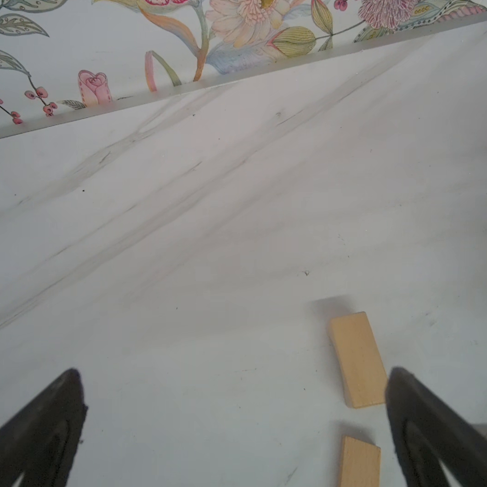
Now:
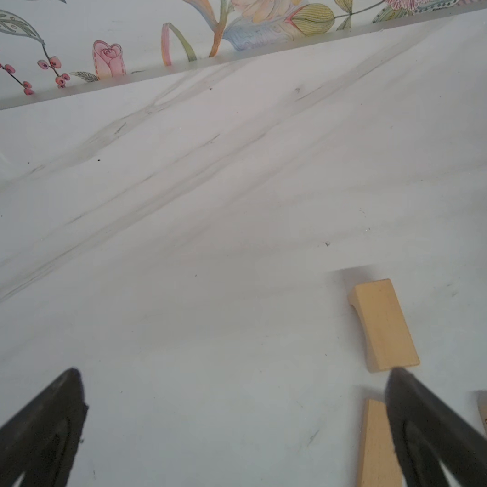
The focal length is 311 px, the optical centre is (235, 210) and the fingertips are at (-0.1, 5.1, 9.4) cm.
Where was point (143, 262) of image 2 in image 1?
[126, 294]
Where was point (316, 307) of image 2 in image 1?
[295, 339]
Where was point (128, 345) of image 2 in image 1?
[112, 381]
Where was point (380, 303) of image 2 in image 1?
[355, 337]
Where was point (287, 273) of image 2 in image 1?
[267, 304]
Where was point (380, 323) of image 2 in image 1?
[355, 359]
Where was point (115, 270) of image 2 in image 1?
[99, 303]
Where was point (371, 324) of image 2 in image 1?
[346, 360]
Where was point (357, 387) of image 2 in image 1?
[335, 423]
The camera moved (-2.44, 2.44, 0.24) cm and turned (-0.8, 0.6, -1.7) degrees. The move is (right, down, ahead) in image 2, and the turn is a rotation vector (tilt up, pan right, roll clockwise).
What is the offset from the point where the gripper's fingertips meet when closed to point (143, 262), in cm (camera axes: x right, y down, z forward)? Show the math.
In image 1: (126, 294)
Lens distortion: small
With the camera's turn undone = (126, 294) rotated by (0.8, -0.6, 1.7) degrees = (120, 286)
Parallax in y = 286 - 262 = 24 px
Pixels from centre = 286 - 210 = 76 px
Depth = (focal length × move down - pixels from centre × move ahead) / parallax = (311 × 2.44 - 76 × 0.24) / 24 = (758.84 - 18.24) / 24 = 740.6 / 24 = 30.9 cm
Right of the camera ≈ -9.2 cm
Down from the camera ≈ 4.8 cm
From the fingertips = (right, down, depth) - fingertips = (-9.2, 4.8, 30.9) - (-0.1, 5.1, 9.4) = (-9.1, -0.3, 21.5) cm
Between the fingers? no
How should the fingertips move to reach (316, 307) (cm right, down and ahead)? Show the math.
In image 1: (295, 339)
Lens distortion: small
With the camera's turn undone = (295, 339) rotated by (0.8, -0.6, 1.7) degrees = (288, 335)
Parallax in x = 288 - 316 = -28 px
Pixels from centre = 288 - 235 = 53 px
Depth = (focal length × move right - pixels from centre × move ahead) / parallax = (311 × (-2.44) - 53 × 0.24) / (-28) = (-758.84 - 12.72) / (-28) = -771.56 / (-28) = 27.6 cm
Right of the camera ≈ 7.2 cm
Down from the camera ≈ 8.1 cm
From the fingertips = (right, down, depth) - fingertips = (7.2, 8.1, 27.6) - (-0.1, 5.1, 9.4) = (7.3, 3.0, 18.2) cm
Between the fingers? no
